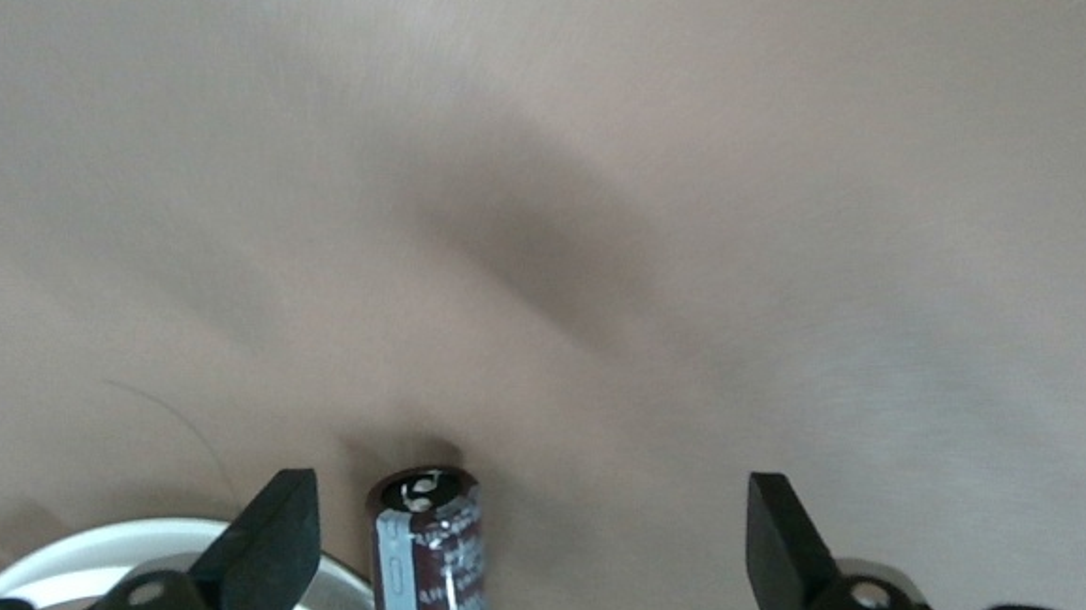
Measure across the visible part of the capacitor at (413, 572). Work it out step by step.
Real size ≈ 2.8 cm
Edge pixels: (372, 575), (483, 569)
Size in the image = √((483 - 372)² + (575 - 569)²) = 111 px
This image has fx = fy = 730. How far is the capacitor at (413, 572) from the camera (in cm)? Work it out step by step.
Depth = focal length × real size / size in the image = 730 × 2.8 / 111 = 18.4 cm
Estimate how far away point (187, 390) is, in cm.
20.4
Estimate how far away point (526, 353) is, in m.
0.204
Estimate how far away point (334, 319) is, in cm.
20.2
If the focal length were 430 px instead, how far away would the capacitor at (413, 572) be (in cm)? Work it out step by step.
Depth = focal length × real size / size in the image = 430 × 2.8 / 111 = 10.8 cm
